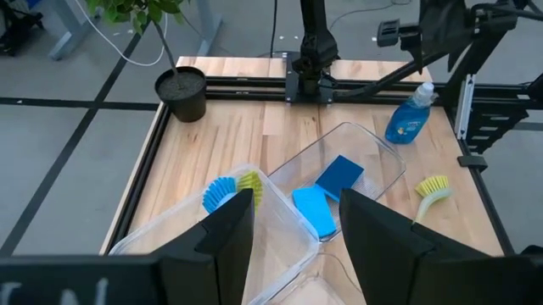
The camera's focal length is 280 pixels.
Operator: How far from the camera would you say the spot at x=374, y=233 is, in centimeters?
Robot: 7.6 centimeters
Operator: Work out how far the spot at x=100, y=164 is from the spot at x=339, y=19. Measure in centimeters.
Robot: 234.5 centimeters
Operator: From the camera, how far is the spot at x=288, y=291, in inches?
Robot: 18.8 inches
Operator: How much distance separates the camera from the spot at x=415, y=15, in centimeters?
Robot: 262.4 centimeters
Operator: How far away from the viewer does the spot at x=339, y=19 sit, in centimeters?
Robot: 259.2 centimeters
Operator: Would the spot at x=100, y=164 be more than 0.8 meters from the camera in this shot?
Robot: yes
